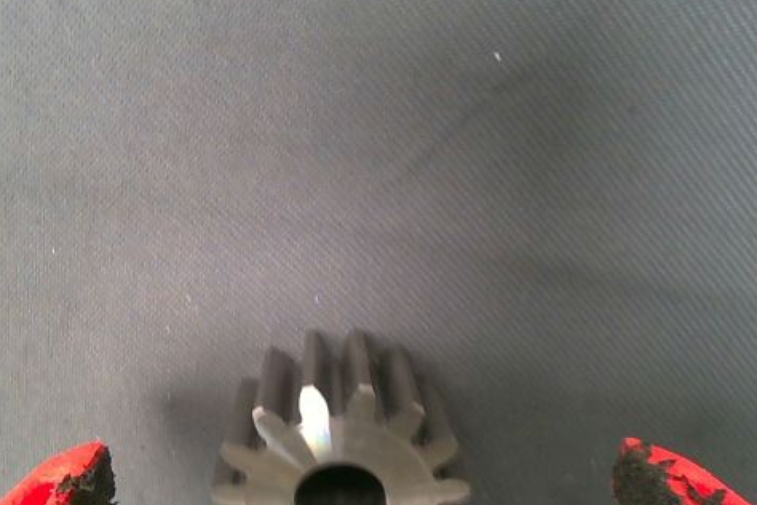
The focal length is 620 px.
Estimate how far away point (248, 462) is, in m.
0.102
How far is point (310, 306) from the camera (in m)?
0.117
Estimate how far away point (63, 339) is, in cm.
11.9
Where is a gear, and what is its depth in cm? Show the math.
Location: (334, 486)
Edges: (220, 468), (451, 460)
Size in pixels = sqrt((451 - 220)**2 + (468 - 460)**2) = 231 px
Real size ~ 4.0 cm
Depth = focal length * real size / size in pixels = 620 * 4.0 / 231 = 10.7 cm
